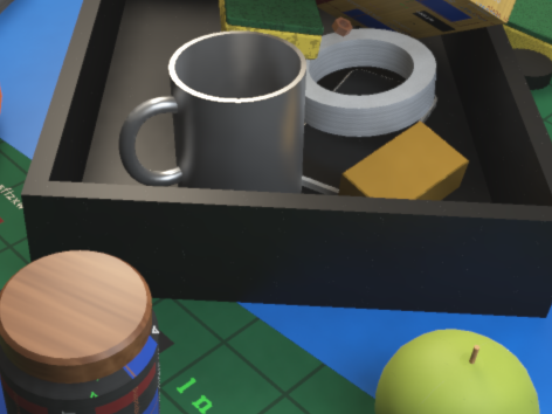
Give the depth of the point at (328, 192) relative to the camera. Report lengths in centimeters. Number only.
58.5
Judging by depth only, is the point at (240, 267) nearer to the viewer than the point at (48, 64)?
Yes.
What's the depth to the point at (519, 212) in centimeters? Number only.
47.7
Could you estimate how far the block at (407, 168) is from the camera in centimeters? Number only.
55.5
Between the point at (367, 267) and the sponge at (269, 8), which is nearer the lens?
point at (367, 267)
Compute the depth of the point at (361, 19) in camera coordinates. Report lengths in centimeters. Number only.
70.4
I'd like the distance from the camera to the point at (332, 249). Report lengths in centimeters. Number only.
48.5
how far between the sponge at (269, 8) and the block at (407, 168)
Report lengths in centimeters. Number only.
17.8
